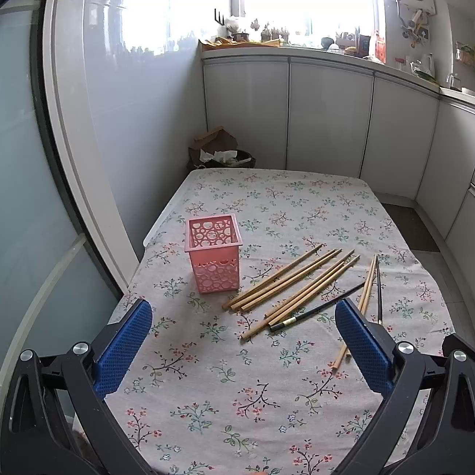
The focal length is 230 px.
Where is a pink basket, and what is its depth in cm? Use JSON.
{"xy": [213, 238], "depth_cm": 36.9}
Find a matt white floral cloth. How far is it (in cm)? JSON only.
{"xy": [201, 401], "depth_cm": 22.3}
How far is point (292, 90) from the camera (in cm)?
84.1
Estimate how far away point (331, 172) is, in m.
1.07
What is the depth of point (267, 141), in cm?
102.1
